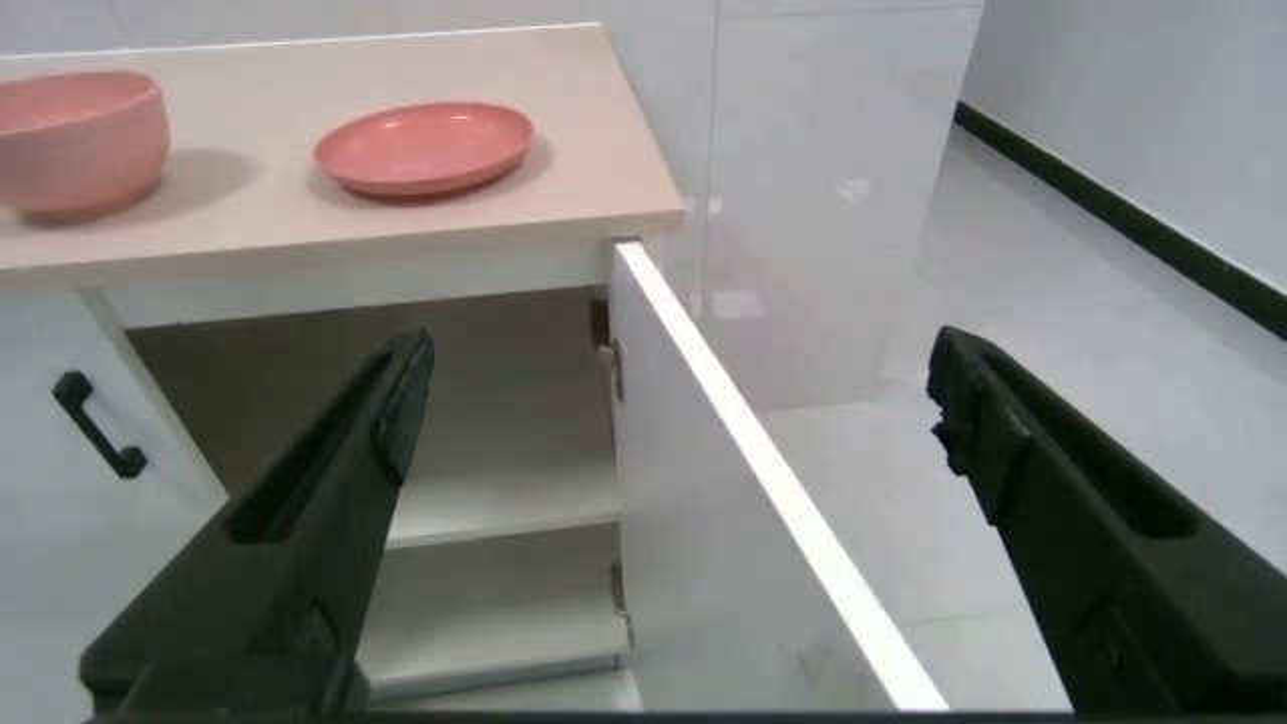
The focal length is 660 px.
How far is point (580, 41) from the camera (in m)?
0.824
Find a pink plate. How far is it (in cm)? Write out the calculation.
Position in the image: (427, 149)
Endpoints: (320, 165), (533, 134)
Size in pixels = √((533 - 320)² + (165 - 134)²) = 215 px
True size ≈ 16.4 cm
Distance from the camera = focal length × true size / size in pixels = 660 × 16.4 / 215 = 50.3 cm
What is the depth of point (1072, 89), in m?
1.850
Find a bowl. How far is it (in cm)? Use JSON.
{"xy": [83, 119], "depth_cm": 41.7}
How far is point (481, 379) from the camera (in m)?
0.852
